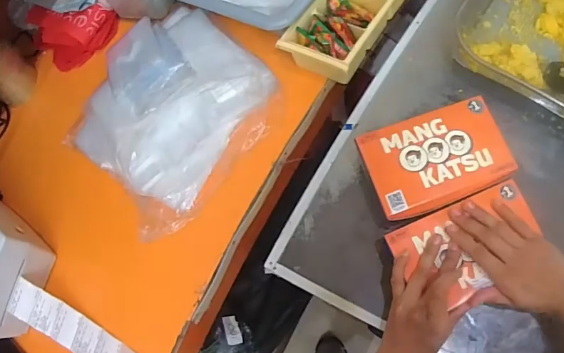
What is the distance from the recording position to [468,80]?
0.584 m

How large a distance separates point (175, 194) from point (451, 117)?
0.394m

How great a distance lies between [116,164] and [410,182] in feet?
1.452

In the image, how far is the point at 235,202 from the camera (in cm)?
60.9

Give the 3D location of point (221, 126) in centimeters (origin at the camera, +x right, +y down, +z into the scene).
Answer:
(-9.2, -7.4, 65.1)

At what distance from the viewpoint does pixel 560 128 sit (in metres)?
0.535

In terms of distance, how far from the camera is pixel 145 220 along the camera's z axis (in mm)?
631

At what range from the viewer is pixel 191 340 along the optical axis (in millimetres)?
595

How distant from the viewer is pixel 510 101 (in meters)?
0.562

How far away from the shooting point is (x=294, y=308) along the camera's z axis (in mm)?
1233

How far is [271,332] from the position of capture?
3.784 feet

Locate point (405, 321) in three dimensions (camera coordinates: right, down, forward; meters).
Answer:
(0.126, 0.152, 0.431)

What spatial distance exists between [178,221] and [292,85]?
27.0 centimetres

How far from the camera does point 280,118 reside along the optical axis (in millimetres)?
653

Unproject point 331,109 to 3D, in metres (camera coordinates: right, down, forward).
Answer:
(0.079, -0.111, 0.732)

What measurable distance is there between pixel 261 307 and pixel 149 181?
24.74 inches

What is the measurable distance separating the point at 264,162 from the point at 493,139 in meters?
0.311
